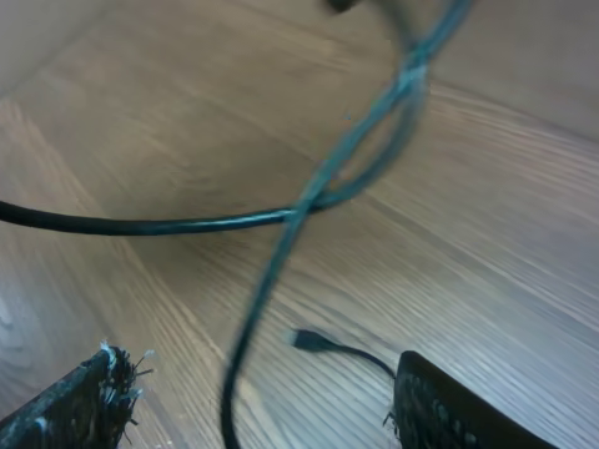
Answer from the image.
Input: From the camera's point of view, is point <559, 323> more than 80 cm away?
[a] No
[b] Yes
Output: [a]
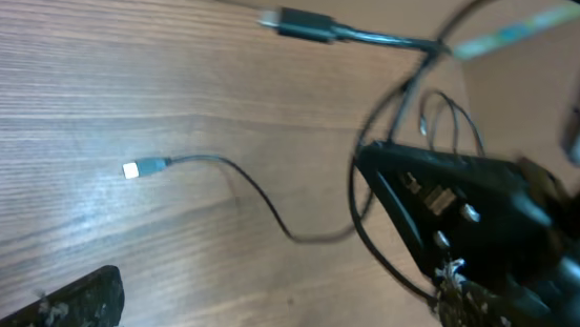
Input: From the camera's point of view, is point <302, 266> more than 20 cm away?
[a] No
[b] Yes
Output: [b]
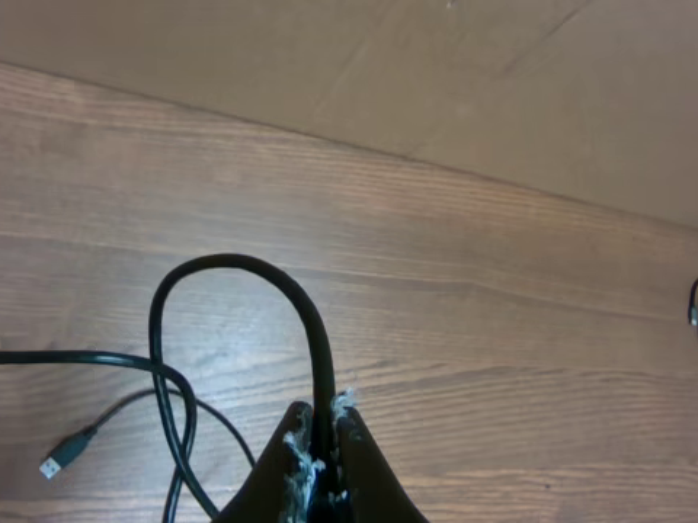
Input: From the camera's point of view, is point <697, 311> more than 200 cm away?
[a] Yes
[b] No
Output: [b]
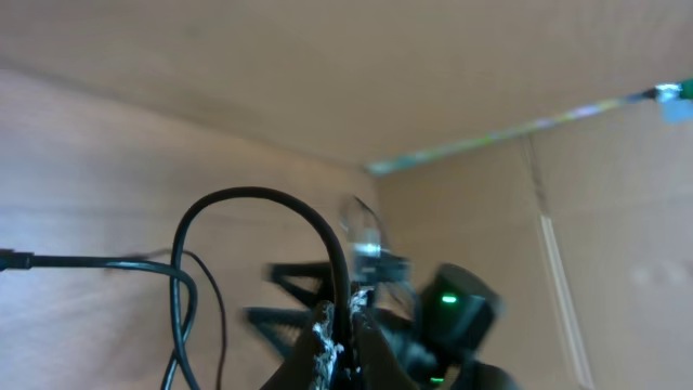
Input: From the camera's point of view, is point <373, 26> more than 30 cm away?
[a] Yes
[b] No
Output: [a]
